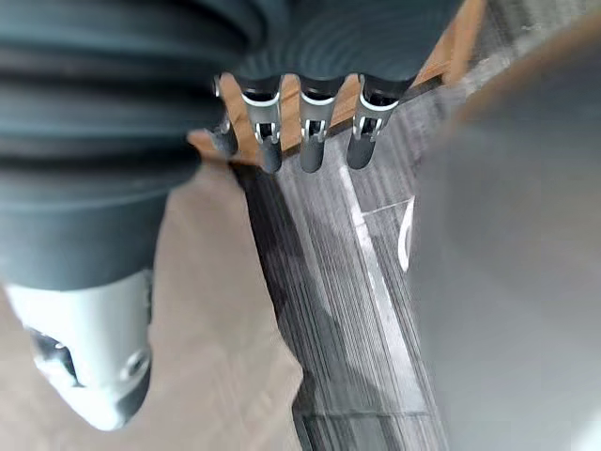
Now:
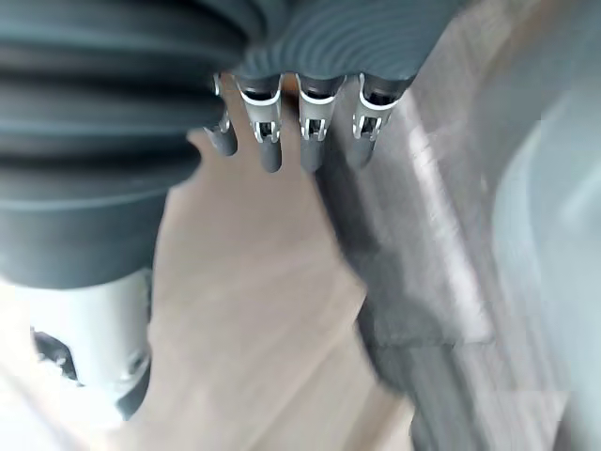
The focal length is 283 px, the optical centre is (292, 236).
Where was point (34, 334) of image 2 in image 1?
on the gripper
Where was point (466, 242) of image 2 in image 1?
[399, 315]
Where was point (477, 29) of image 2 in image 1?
[406, 131]
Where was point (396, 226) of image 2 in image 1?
[338, 295]
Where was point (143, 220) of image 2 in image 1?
on the gripper
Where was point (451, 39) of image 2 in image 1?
[385, 136]
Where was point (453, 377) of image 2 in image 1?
out of view
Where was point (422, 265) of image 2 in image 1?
[361, 335]
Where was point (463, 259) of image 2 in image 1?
[397, 331]
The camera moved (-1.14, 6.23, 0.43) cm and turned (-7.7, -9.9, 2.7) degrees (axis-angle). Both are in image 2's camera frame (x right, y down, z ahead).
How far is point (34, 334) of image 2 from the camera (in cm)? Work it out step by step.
Same point in image 1: it moves with the camera, so can't triangulate
Depth ≈ 6.6 cm
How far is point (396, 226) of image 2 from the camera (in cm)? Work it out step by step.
Same point in image 1: (338, 295)
Lens distortion: small
Corrected for the turn = (338, 295) rotated by (7.7, 9.9, -2.7) degrees = (391, 254)
Disparity in y = 254 − 226 = 28 px
Pixels from centre = 254 − 236 = 18 px
Depth = (focal length × move down − pixels from centre × move ahead) ÷ disparity = (283 × 6.23 − 18 × 0.43) ÷ 28 = (1763.09 − 7.74) ÷ 28 = 1755.35 ÷ 28 = 62.7 cm
